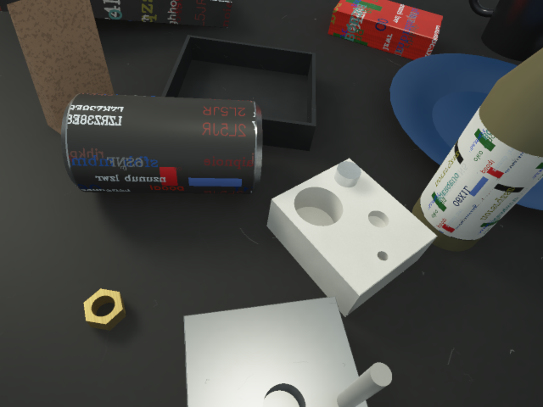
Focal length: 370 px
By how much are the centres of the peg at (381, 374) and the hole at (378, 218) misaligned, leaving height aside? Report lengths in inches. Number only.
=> 4.4
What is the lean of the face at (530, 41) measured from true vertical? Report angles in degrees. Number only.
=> 3
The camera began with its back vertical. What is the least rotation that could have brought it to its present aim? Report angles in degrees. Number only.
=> 51
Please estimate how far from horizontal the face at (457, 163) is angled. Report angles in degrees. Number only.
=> 90
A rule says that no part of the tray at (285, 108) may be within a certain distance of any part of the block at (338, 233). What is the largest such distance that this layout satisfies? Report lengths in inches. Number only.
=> 1.7
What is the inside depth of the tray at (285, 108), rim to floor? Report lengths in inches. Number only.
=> 1.0
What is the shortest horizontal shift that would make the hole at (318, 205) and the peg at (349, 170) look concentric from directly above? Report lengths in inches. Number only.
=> 1.3
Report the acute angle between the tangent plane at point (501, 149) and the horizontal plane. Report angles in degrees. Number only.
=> 90
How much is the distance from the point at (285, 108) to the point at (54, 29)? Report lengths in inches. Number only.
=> 7.5
